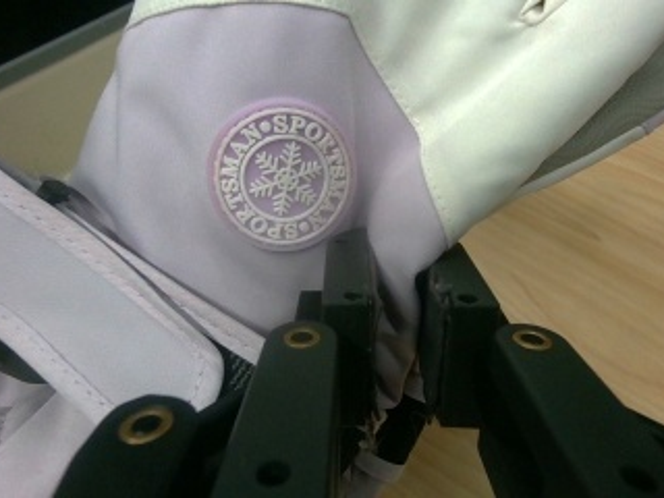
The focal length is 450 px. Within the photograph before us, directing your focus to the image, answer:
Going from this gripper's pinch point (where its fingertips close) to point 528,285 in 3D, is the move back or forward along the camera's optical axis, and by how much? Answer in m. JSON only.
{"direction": "forward", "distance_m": 0.147}

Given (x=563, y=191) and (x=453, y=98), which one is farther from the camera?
(x=563, y=191)

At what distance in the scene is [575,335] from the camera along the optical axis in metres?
0.238

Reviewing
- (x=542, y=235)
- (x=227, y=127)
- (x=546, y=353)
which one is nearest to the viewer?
(x=546, y=353)

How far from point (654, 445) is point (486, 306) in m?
0.031

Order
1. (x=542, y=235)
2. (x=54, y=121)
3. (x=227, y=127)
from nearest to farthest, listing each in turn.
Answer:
(x=227, y=127) < (x=542, y=235) < (x=54, y=121)

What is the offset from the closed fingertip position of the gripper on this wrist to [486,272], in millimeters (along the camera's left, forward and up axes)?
(-80, 156, -8)

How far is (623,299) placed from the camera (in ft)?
0.809

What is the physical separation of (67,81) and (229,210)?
1.057ft

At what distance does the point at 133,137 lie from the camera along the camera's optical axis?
8.8cm

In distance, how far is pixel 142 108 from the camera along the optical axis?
8.8 cm

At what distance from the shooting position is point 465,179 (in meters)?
0.086

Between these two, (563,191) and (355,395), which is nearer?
(355,395)

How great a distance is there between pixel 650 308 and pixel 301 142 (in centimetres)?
24.4

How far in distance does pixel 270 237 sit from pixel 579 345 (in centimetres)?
21.1

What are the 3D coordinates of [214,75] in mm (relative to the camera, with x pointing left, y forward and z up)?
(22, 85, 32)

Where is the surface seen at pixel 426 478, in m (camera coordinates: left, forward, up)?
(-0.044, 0.207, -0.106)

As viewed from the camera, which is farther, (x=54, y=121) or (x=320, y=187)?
(x=54, y=121)

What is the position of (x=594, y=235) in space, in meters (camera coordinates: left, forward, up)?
(-0.163, 0.274, 0.008)

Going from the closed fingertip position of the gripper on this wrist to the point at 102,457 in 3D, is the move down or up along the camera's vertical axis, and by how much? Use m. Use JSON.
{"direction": "down", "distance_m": 0.017}

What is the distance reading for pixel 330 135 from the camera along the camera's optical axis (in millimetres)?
88

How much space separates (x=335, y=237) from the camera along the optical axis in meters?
0.093

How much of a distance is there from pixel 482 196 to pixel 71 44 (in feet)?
1.150

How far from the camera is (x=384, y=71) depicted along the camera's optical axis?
0.291ft

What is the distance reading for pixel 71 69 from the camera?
1.092 feet

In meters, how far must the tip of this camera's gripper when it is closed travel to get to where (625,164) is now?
0.279
